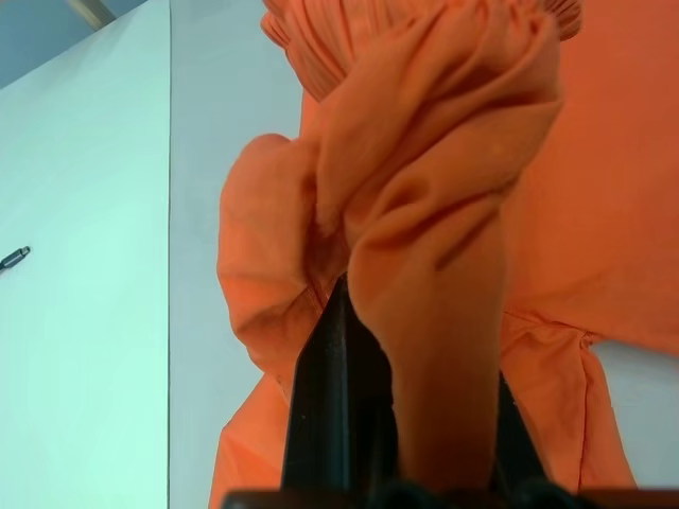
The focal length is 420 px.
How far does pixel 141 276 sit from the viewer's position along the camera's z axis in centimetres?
33.7

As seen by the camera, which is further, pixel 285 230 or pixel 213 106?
pixel 213 106

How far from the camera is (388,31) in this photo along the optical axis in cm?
7.4

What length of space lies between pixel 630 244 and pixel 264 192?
6.31 inches

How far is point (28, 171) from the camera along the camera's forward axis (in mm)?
491

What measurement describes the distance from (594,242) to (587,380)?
5.7cm

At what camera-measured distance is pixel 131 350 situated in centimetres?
30.9

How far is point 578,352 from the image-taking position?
0.16 metres

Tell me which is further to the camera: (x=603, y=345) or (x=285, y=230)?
(x=603, y=345)

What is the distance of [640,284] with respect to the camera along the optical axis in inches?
6.43

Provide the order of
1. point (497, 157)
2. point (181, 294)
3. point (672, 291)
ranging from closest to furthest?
1. point (497, 157)
2. point (672, 291)
3. point (181, 294)

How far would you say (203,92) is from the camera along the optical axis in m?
0.41

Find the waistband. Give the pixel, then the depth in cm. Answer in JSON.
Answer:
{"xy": [424, 20], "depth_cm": 6.7}

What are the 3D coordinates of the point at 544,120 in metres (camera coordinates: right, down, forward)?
(0.033, -0.022, 0.066)

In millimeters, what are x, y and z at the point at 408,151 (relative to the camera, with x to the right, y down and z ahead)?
(12, -17, 68)

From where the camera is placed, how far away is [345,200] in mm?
73

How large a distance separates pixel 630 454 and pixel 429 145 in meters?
0.18
